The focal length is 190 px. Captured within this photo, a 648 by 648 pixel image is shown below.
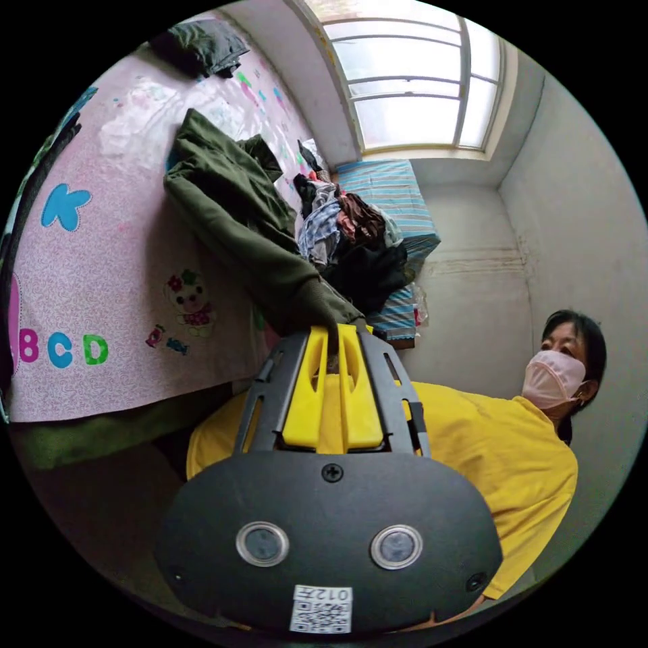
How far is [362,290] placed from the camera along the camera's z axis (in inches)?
52.27

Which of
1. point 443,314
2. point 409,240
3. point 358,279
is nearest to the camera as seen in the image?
point 358,279

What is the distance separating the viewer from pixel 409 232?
1.541m

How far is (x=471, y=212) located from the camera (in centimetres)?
170.6

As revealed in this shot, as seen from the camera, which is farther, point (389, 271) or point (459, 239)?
point (459, 239)

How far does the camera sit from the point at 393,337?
5.596ft

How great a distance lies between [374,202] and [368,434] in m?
2.115

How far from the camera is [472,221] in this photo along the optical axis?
1.733 meters

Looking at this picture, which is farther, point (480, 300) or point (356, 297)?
point (480, 300)

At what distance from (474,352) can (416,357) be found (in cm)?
75.4

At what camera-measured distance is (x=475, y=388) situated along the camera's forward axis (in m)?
1.852

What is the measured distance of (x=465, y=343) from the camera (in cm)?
193.3

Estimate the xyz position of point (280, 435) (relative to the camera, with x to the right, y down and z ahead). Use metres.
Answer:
(-0.017, 0.040, 0.064)

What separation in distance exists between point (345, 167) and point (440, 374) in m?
2.745

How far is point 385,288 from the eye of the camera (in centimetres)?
134.4

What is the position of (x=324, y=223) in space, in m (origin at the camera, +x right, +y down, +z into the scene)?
(-0.008, -0.567, 0.924)

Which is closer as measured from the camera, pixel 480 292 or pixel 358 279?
pixel 358 279

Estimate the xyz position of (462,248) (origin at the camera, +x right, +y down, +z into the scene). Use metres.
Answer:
(1.706, -1.019, 1.872)

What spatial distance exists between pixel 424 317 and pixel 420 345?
1.999ft

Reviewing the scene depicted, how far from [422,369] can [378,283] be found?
142.6 cm

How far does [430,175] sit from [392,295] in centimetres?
169.6

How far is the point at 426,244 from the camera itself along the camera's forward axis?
1.597m

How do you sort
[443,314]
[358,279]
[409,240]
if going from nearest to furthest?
1. [358,279]
2. [409,240]
3. [443,314]
